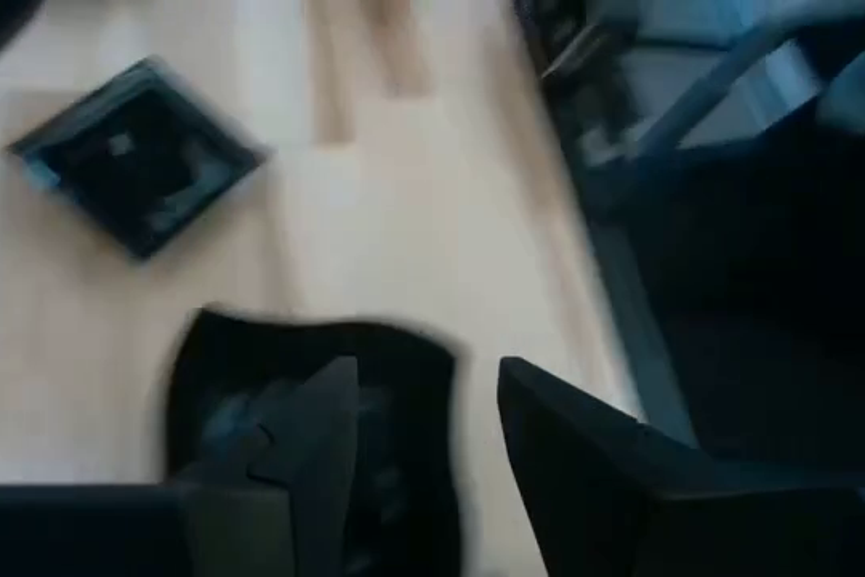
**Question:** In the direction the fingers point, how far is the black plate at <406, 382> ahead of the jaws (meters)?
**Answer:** 0.050 metres

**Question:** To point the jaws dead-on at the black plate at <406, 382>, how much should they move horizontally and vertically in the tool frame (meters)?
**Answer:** left by 0.003 metres, then down by 0.028 metres

